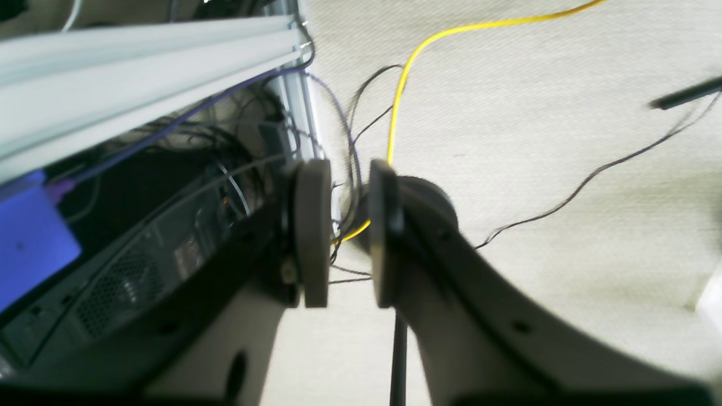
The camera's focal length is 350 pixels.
the surface at (599, 0) camera depth:
46 centimeters
the surface at (662, 235) to the surface at (394, 245) dist:
71 centimeters
the surface at (429, 124) camera distance:
56 centimeters
the surface at (234, 182) z distance from camera:
55 centimeters
spatial distance the surface at (599, 0) to the surface at (234, 182):
56 centimeters
